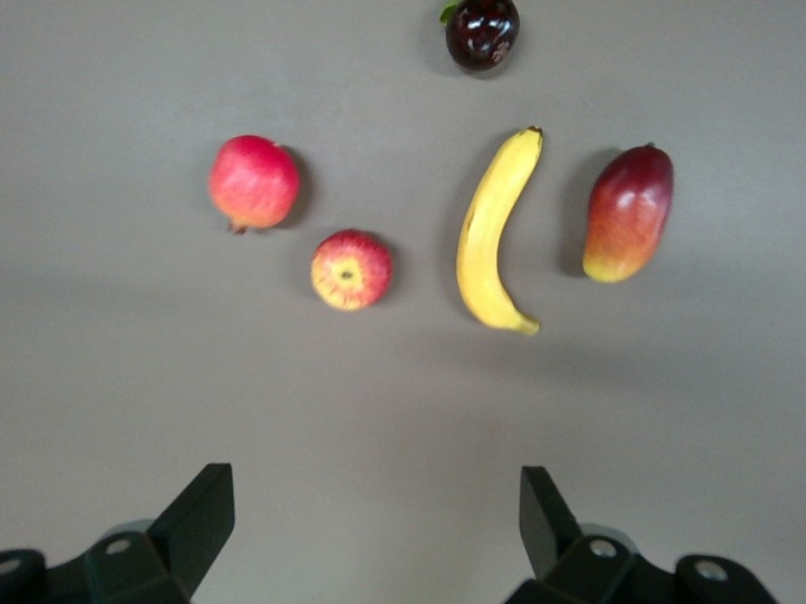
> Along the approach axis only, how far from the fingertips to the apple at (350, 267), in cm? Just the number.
26.7
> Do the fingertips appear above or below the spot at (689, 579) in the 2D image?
above
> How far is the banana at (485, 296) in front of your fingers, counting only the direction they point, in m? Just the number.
0.293
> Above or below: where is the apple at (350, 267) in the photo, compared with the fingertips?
above
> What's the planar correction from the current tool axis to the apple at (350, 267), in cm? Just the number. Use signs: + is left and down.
(3.9, -7.4)
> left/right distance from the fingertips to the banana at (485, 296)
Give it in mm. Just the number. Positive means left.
-82
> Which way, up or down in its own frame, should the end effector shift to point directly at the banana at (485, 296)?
up
